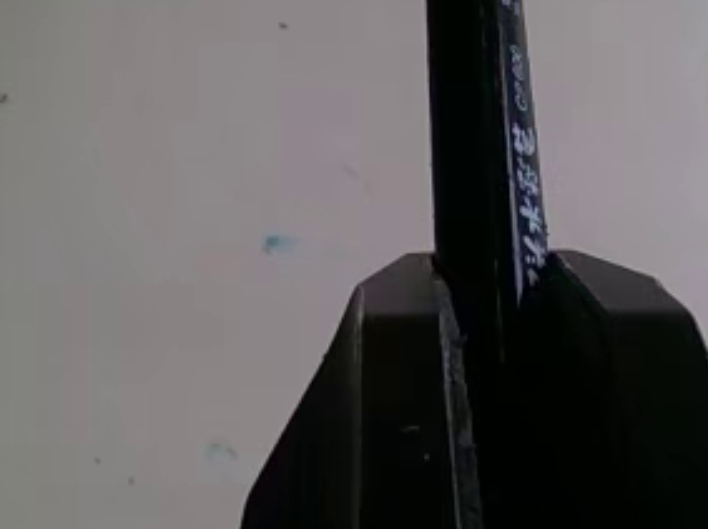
farther item, the black marker @ [485, 94] vs the point at [166, 171]: The point at [166, 171].
line length the black marker @ [485, 94] to the point at [166, 171]: 90 mm.
lens-to-point at [71, 505] distance: 147 mm.
depth margin the point at [31, 129] over the point at [13, 512]: 26 mm.
